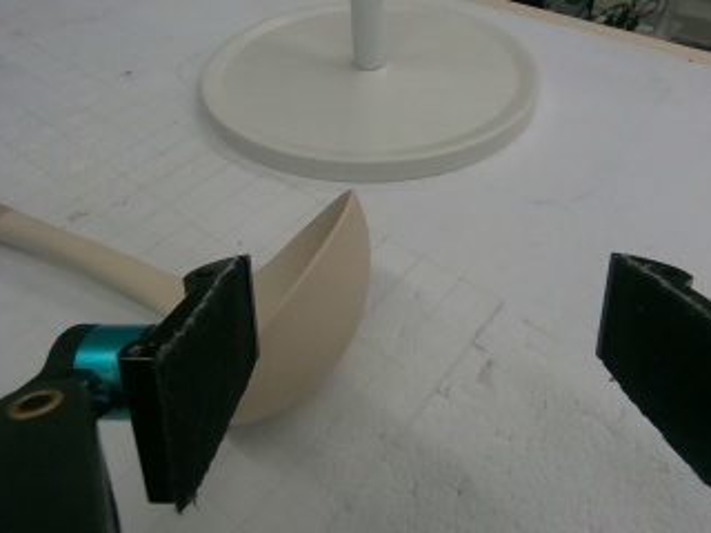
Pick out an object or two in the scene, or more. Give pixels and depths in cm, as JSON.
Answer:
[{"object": "beige ladle", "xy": [312, 300], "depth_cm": 11.0}]

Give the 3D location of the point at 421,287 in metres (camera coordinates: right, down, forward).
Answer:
(0.027, 0.009, 0.194)

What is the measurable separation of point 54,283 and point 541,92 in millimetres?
280

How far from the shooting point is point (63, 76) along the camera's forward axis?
0.335 m

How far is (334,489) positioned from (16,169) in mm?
241

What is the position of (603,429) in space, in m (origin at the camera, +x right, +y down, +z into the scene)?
(0.079, 0.052, 0.151)

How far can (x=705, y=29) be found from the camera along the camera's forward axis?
1758 mm

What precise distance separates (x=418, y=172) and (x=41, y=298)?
174 millimetres

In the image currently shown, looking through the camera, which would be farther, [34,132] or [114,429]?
[34,132]

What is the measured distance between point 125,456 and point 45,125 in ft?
0.747

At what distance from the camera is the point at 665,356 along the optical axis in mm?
80

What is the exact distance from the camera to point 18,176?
259 millimetres

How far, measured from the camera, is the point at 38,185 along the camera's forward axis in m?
0.253

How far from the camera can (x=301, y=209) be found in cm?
23.0

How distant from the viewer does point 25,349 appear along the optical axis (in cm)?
18.4

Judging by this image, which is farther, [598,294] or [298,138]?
[298,138]

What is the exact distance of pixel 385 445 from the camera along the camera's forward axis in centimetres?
15.2

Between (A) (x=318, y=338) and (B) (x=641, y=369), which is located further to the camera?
(A) (x=318, y=338)
